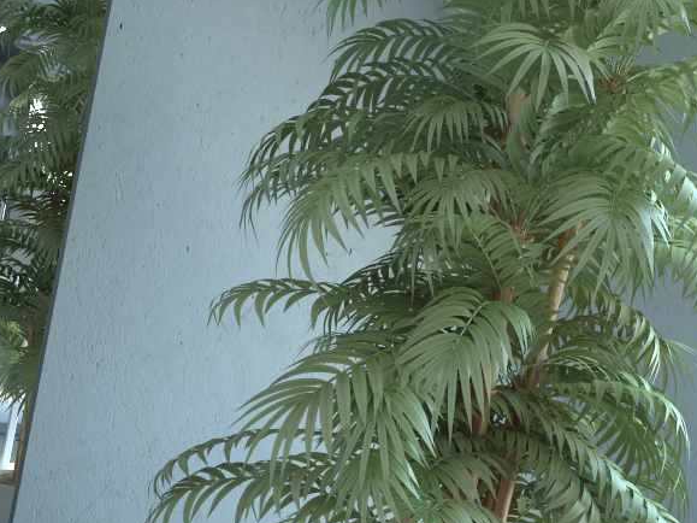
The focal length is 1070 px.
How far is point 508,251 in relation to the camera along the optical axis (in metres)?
1.55

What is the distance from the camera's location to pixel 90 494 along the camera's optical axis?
247 cm

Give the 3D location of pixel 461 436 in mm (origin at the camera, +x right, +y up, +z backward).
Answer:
(173, -268, -1625)

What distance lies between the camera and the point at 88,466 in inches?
97.1

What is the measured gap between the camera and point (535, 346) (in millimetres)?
1682

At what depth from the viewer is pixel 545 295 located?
1.66 meters

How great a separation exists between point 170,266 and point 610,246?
1.45 metres

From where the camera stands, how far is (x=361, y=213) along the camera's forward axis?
4.82ft

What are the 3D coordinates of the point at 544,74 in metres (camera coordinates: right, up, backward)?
(0.24, 0.23, -1.29)

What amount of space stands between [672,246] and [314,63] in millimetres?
1428

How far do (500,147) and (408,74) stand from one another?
216 mm

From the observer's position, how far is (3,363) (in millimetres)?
2360

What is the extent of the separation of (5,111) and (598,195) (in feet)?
4.46

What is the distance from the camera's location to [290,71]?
2670 mm

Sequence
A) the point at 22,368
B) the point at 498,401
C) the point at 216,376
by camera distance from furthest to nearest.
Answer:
the point at 216,376 → the point at 22,368 → the point at 498,401

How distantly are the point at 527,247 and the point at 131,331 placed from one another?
0.98 metres

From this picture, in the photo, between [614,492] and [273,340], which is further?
[273,340]

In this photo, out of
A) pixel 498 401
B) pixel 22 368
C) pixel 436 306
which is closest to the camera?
pixel 436 306

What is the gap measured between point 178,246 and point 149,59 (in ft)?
1.43

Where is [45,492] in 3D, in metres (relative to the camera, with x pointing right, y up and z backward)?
(-0.68, -0.52, -2.41)

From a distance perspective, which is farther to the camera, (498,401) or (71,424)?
(71,424)

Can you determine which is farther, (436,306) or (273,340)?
(273,340)

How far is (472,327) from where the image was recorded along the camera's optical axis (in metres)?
1.44
